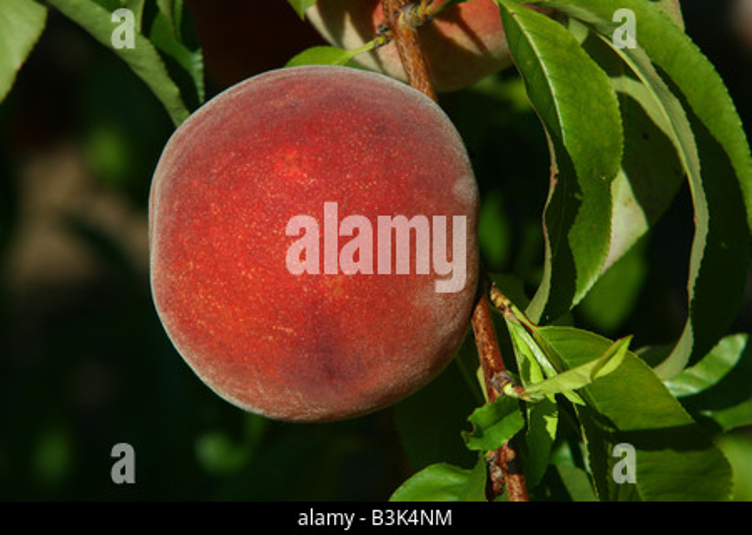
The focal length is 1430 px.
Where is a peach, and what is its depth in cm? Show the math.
Pixel: (316, 243)
Edges: (303, 420), (326, 69)
Apparent size = √((326 − 303)² + (420 − 69)²) = 352 px
True size ≈ 7.4 cm
Depth = focal length × true size / apparent size = 1430 × 7.4 / 352 = 30.1 cm
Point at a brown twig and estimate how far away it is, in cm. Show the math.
Pixel: (493, 390)
Edges: (483, 288), (512, 500)
Apparent size = √((512 − 483)² + (500 − 288)²) = 214 px
True size ≈ 4.7 cm
Depth = focal length × true size / apparent size = 1430 × 4.7 / 214 = 31.4 cm
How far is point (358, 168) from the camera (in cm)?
29.5
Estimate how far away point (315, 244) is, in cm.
28.9
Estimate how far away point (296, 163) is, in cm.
29.5
